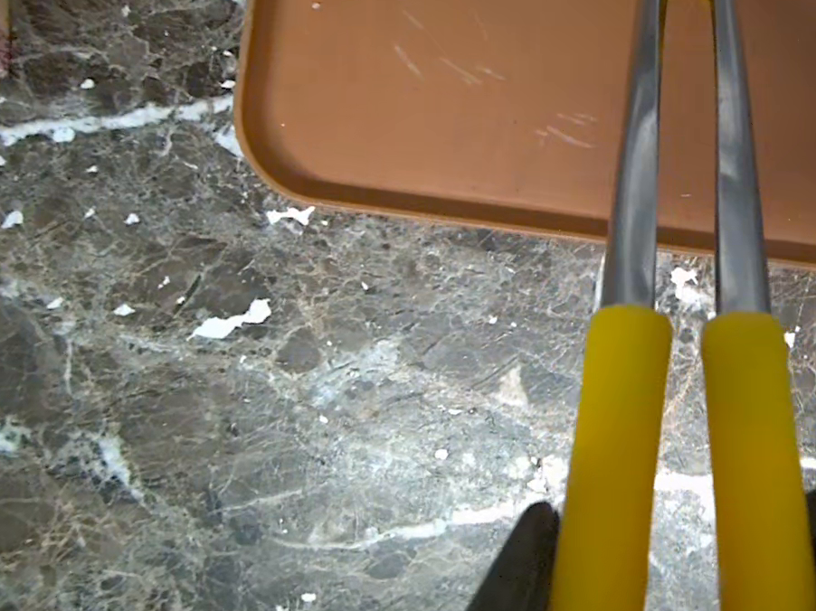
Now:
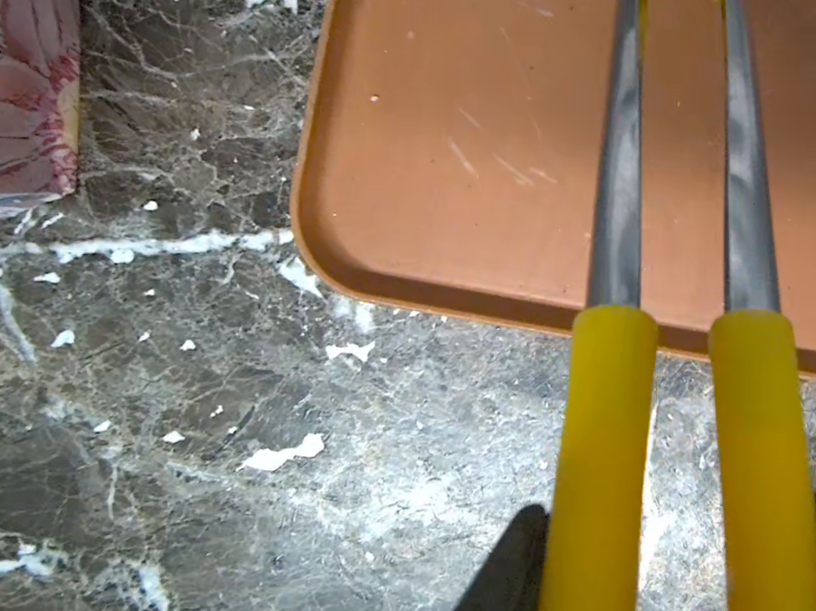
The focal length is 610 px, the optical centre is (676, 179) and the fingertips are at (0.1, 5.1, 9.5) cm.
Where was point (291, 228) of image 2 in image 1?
[227, 104]
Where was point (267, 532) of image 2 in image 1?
[221, 400]
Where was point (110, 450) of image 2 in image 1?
[64, 326]
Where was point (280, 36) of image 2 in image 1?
out of view
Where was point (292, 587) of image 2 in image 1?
[249, 454]
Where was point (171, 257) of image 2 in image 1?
[110, 132]
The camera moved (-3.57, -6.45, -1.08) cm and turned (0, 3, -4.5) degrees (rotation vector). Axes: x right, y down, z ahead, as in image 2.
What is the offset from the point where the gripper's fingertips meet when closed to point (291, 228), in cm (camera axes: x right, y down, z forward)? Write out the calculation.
Match in image 1: (227, 104)
Lens distortion: small
Without the rotation = (227, 104) rotated by (0, -3, 4.5) degrees = (183, 63)
Parallax in y = 63 - 228 = -165 px
Pixels from centre = 63 - 179 = -116 px
Depth = (focal length × move down - pixels from centre × move ahead) / parallax = (610 × (-6.45) - (-116) × (-1.08)) / (-165) = (-3934.5 - 125.28) / (-165) = -4059.78 / (-165) = 24.6 cm
Right of the camera ≈ -15.6 cm
Down from the camera ≈ 1.8 cm
Offset = (right, down, depth) - fingertips = (-15.6, 1.8, 24.6) - (0.1, 5.1, 9.5) = (-15.7, -3.3, 15.1) cm
Between the fingers? no
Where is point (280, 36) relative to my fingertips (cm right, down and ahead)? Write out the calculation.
Match in image 1: out of view, so can't triangulate
Depth ≈ 24.9 cm
Right of the camera ≈ -16.2 cm
Down from the camera ≈ -5.5 cm
Offset = (right, down, depth) - fingertips = (-16.2, -5.5, 24.9) - (0.1, 5.1, 9.5) = (-16.3, -10.6, 15.4) cm
Between the fingers? no
